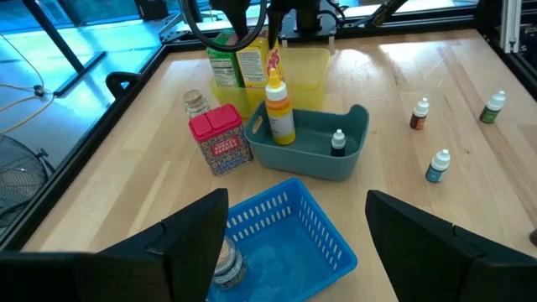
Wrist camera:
How far in the gripper's pointing direction does the yellow squeeze bottle at (278,113) lie beyond the fingertips, in cm? Roughly is fine. Say it as you would aloud.

twenty-seven centimetres

